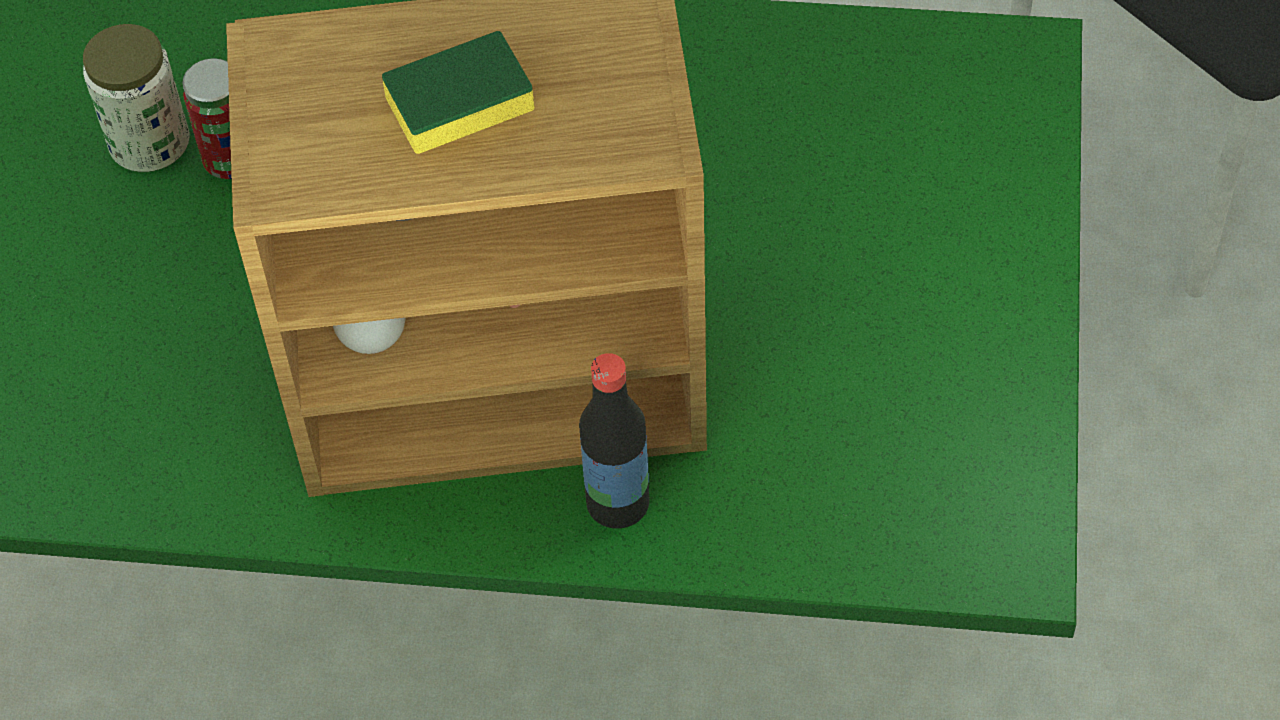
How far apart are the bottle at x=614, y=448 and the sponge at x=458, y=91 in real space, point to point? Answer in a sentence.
The actual distance between the bottle at x=614, y=448 and the sponge at x=458, y=91 is close to 1.2 ft.
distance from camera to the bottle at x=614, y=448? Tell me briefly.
The bottle at x=614, y=448 is at a depth of 7.2 ft.
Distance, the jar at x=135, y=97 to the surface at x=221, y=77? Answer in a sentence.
The distance separating the jar at x=135, y=97 and the surface at x=221, y=77 is roughly 0.3 ft.
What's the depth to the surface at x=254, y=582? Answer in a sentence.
By my estimate, the surface at x=254, y=582 is 10.7 ft from the camera.
